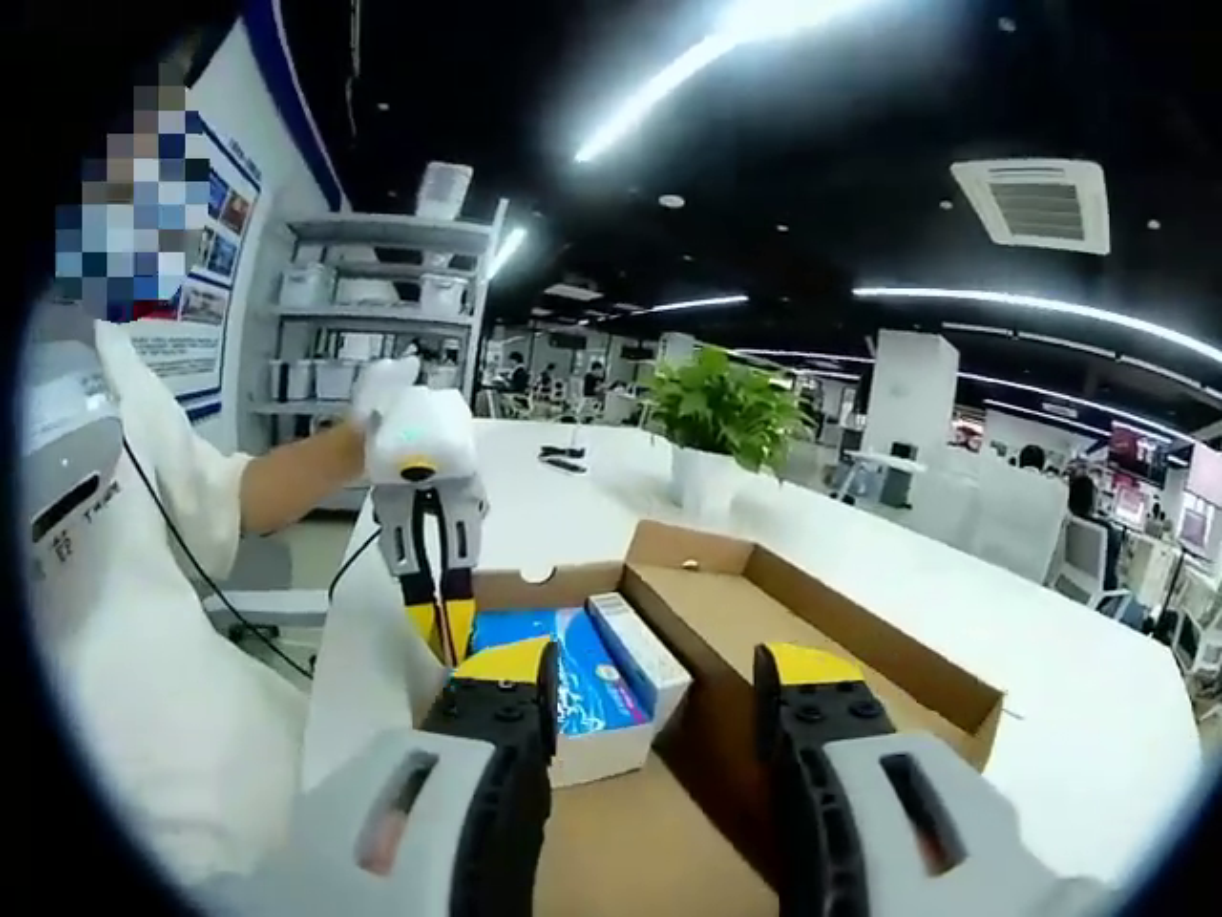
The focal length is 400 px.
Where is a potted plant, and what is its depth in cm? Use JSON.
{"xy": [722, 411], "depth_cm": 73.8}
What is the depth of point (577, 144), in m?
2.116
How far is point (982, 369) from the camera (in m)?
3.777
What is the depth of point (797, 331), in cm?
493.7
